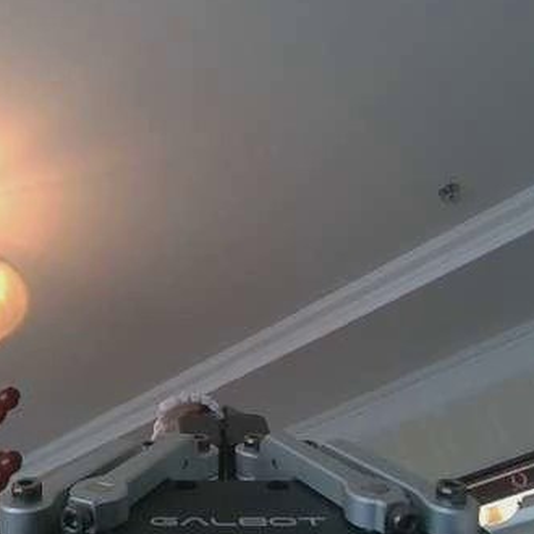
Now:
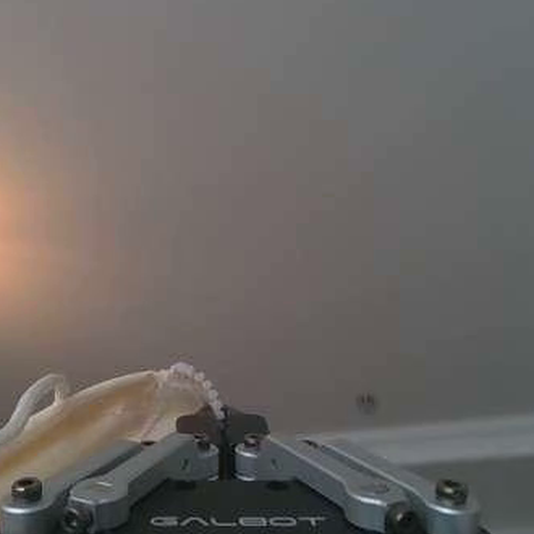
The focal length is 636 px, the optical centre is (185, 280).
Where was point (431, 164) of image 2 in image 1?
out of view
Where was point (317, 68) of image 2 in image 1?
out of view
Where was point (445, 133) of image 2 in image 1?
out of view
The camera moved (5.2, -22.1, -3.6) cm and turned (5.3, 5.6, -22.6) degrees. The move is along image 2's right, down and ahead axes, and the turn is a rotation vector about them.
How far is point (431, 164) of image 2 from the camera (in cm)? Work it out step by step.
In image 1: out of view, so can't triangulate
Depth by eye: about 155.8 cm
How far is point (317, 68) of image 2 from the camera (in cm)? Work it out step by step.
In image 1: out of view, so can't triangulate
Depth by eye: about 138.4 cm
